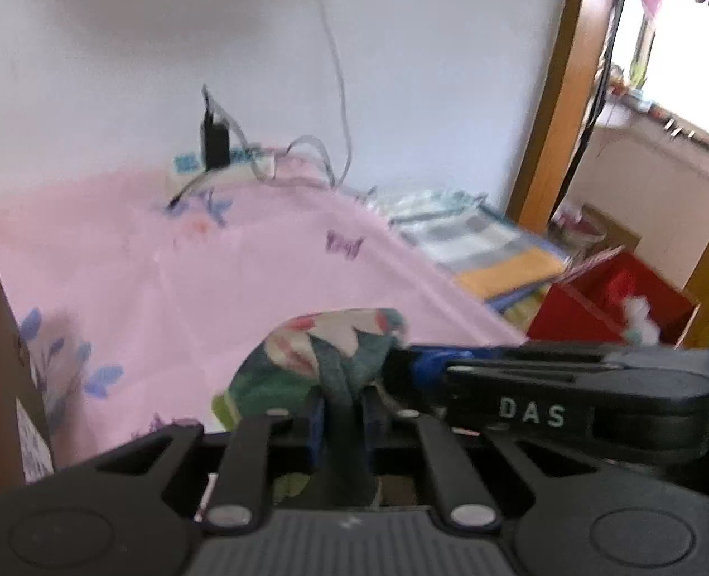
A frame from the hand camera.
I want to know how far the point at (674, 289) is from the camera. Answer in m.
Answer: 0.56 m
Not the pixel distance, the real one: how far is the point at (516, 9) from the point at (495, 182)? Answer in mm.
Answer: 567 mm
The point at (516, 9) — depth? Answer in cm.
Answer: 86 cm
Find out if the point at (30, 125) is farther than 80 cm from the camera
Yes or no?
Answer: no
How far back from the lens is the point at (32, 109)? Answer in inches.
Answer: 17 in
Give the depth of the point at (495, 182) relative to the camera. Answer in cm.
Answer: 126 cm
